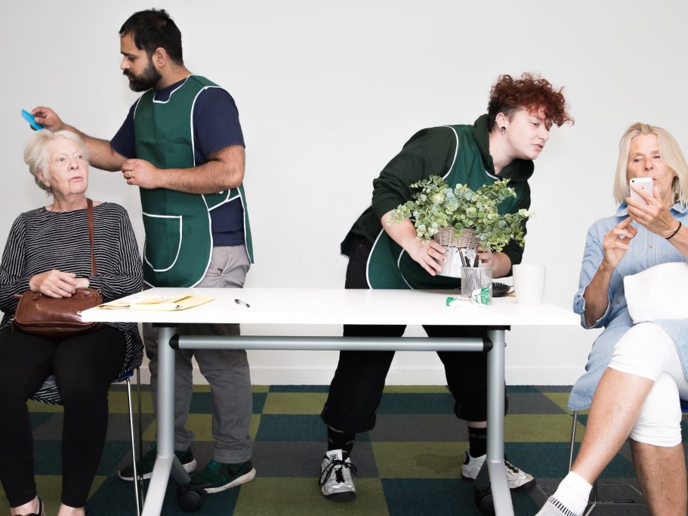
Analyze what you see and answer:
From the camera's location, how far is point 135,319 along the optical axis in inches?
60.2

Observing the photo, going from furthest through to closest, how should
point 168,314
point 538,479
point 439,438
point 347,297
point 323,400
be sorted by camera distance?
point 323,400
point 439,438
point 538,479
point 347,297
point 168,314

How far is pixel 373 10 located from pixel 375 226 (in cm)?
183

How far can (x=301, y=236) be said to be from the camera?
3.59 m

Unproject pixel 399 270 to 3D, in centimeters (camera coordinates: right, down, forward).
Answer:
(18, 4, 214)

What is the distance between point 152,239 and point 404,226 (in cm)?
96

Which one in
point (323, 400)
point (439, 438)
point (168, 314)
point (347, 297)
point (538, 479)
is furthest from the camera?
point (323, 400)

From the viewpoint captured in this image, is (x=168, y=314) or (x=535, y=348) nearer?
(x=168, y=314)

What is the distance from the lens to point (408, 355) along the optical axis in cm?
367

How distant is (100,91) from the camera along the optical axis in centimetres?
350

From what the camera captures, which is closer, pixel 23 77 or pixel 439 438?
pixel 439 438

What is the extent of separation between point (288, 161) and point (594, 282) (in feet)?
6.69

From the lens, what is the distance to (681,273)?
1765mm

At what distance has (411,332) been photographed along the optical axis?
3617 mm

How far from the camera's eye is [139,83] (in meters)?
2.31

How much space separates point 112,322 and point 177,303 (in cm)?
51

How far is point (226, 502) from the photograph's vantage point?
2.13 m

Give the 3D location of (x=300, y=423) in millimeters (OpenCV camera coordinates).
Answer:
(-200, 755, 2987)

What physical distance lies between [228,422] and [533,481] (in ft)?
3.51

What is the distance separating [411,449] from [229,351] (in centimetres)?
91

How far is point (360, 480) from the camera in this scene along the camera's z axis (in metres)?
2.34

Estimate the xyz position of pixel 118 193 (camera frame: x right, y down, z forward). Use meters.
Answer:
(-1.22, -0.35, 3.53)

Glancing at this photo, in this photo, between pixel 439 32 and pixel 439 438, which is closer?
pixel 439 438
